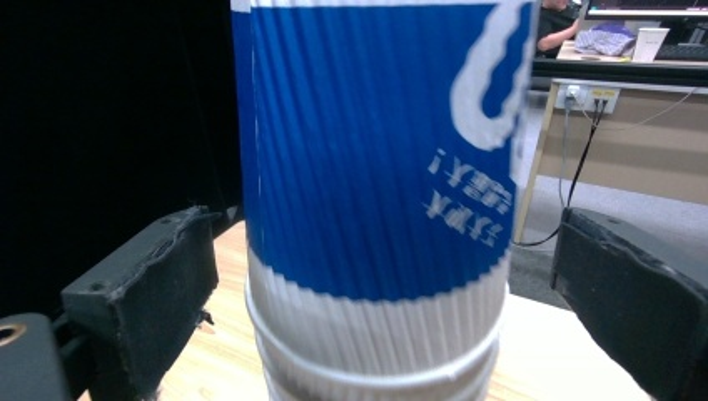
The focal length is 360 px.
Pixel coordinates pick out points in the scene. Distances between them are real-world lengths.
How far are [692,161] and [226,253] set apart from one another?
4.644ft

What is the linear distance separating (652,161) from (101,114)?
1.642 m

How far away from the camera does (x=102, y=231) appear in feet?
3.018

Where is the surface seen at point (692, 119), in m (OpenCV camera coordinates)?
(1.029, -0.245, 1.095)

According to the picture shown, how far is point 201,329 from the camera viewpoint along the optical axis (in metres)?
0.390

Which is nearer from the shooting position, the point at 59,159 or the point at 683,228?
the point at 59,159

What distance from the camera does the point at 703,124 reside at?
3.569ft

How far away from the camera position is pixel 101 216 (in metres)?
0.919

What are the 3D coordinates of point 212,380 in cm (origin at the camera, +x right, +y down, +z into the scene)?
(-13.2, 16.9, 33.9)

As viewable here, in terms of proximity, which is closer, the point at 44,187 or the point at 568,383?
the point at 568,383

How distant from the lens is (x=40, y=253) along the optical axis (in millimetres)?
800

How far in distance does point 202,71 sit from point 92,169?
0.428m

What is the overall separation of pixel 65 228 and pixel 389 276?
3.410ft

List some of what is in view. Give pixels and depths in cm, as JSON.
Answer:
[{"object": "white cup", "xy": [376, 343], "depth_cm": 8.0}]

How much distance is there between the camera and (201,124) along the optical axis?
118.4 cm

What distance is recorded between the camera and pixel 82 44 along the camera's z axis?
83.3cm

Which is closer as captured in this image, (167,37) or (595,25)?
(167,37)

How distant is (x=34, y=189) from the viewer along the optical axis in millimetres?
789
